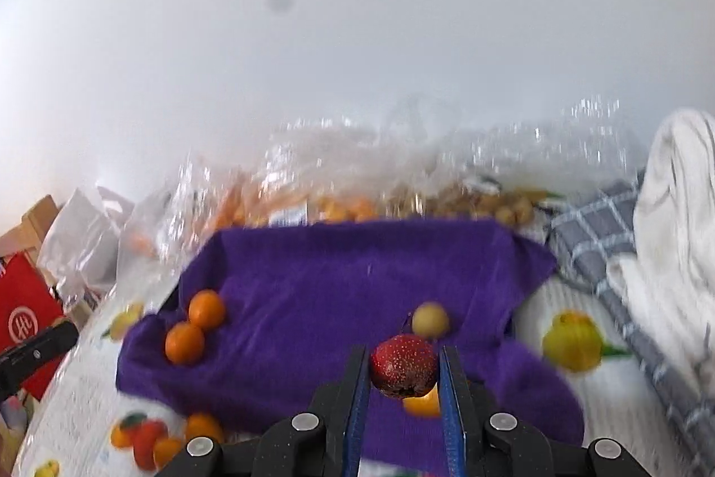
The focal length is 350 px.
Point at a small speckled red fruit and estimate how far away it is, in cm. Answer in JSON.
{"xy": [401, 363], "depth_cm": 10.9}
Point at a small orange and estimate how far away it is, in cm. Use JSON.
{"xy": [186, 343], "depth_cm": 25.7}
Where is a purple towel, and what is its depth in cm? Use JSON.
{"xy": [311, 292], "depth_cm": 32.3}
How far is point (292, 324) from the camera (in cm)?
29.3
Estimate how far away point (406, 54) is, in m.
0.347
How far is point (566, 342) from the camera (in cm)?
24.6
